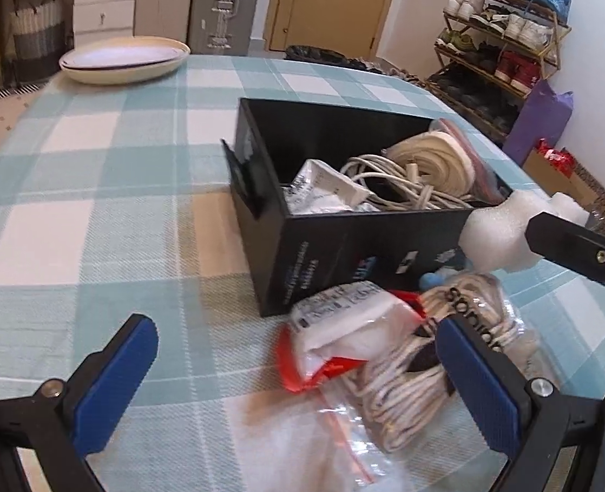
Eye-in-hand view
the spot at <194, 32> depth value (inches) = 56.1
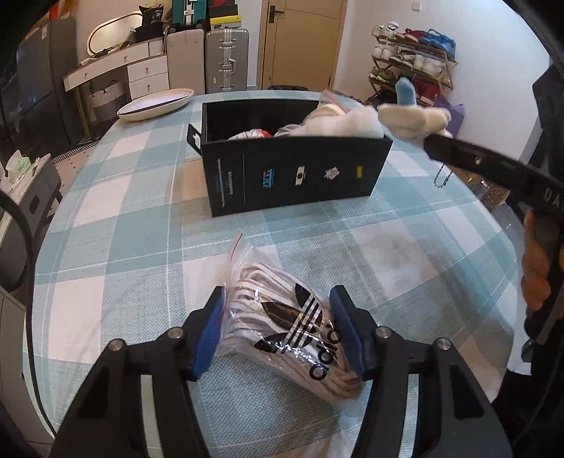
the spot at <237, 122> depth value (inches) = 9.2
